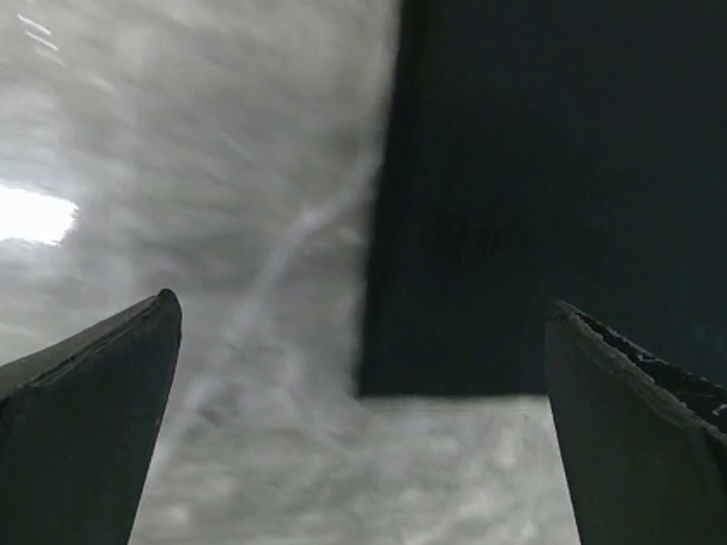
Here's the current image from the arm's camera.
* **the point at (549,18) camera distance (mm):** 219
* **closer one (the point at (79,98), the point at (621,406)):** point at (621,406)
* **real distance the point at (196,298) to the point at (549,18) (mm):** 149
